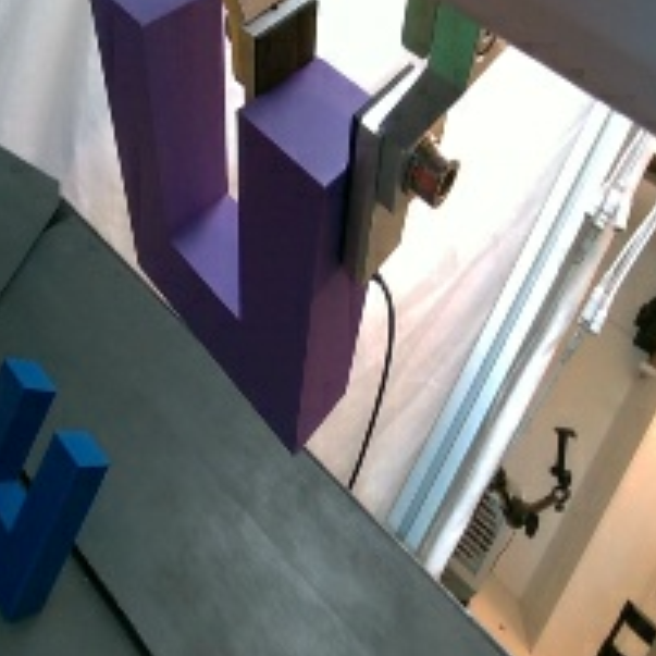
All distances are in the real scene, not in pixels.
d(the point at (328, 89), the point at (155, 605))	380 mm.
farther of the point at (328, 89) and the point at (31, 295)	The point at (31, 295).
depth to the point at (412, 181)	114 mm.
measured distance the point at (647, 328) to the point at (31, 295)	5305 mm.
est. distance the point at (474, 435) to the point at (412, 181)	455 mm.
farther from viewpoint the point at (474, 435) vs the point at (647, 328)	The point at (647, 328).
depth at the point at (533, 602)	4415 mm.
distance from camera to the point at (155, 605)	412 mm.
